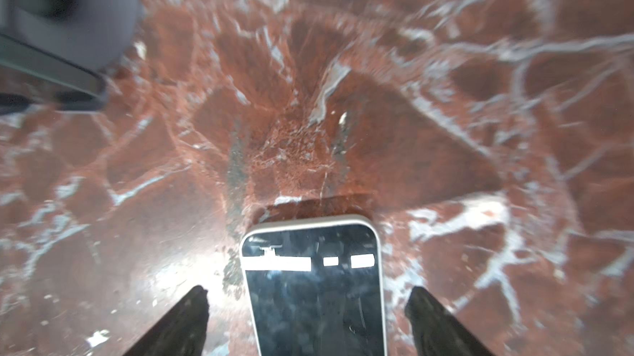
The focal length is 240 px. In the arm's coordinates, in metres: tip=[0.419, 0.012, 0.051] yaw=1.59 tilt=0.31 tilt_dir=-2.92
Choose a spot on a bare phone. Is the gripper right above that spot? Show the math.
Bare phone: at (312, 261)
Going straight down, the gripper lands at: (305, 253)
Error right in the image ≈ 0.003 m
Error up in the image ≈ -0.004 m
Image right, in the arm's axes = (cos(yaw), sin(yaw)) = (cos(1.59), sin(1.59)) = (-0.019, 1.000)
Image up, in the arm's axes = (-sin(yaw), cos(yaw)) = (-1.000, -0.019)
Move = error right × image right + error up × image up = 0.003 × (-0.019, 1.000) + (-0.004) × (-1.000, -0.019) = (0.004, 0.003) m
New position = tip + move = (0.419, 0.012) + (0.004, 0.003) = (0.423, 0.015) m
Length of the move = √(0.004² + 0.003²) = 0.005 m
Lined up (within 0.02 m)? 0.005 < 0.02, so yes
